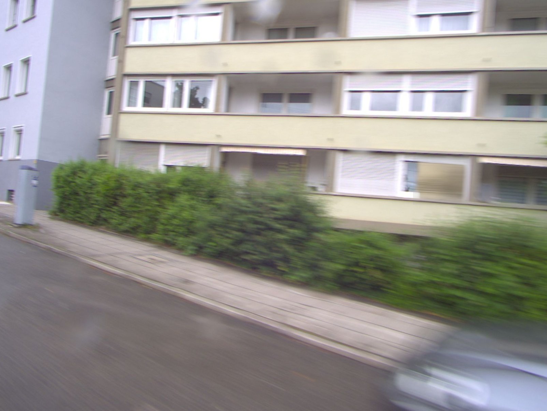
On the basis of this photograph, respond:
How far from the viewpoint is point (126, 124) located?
14.6 meters

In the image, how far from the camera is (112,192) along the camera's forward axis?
1111 centimetres

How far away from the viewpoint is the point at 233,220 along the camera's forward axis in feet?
26.0

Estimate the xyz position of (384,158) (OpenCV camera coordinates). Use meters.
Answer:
(3.96, -1.59, 11.97)

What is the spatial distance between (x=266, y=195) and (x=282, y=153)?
17.6 ft

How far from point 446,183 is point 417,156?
1.42 metres

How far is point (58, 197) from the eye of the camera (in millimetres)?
12162

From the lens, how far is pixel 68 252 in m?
7.61

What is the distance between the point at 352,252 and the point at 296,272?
4.38 ft

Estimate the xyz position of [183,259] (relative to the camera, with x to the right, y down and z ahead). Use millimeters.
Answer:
(-2210, 1284, 8308)

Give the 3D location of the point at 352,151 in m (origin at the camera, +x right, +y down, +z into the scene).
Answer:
(2.88, -1.89, 12.28)

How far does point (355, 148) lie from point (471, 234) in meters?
7.14

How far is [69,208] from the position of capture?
12295 mm

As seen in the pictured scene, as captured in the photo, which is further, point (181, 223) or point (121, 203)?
point (121, 203)

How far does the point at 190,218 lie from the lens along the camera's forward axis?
9087 mm

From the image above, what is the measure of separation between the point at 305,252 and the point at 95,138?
1349 centimetres

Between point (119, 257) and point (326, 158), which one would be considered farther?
point (326, 158)

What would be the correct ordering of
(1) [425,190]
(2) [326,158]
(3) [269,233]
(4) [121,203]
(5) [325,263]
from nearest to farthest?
(5) [325,263], (3) [269,233], (4) [121,203], (1) [425,190], (2) [326,158]

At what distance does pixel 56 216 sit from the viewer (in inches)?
505

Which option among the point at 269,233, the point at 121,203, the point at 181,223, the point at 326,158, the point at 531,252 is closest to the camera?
the point at 531,252

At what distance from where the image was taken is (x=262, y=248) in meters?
7.69

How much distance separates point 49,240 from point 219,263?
452cm
